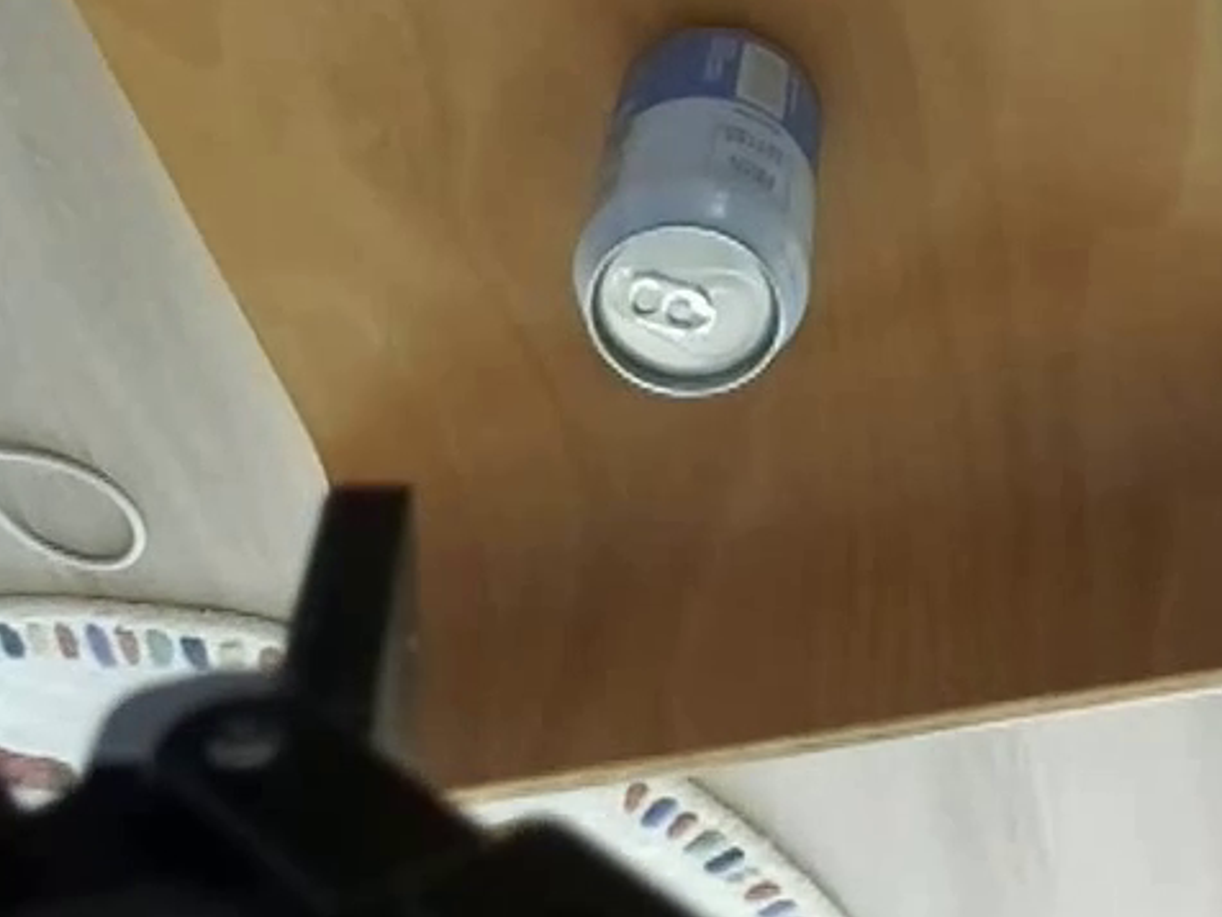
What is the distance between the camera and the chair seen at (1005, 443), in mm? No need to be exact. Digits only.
676

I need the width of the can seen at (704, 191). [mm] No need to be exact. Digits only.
66

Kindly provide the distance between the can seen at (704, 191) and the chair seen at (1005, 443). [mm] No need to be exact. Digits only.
198

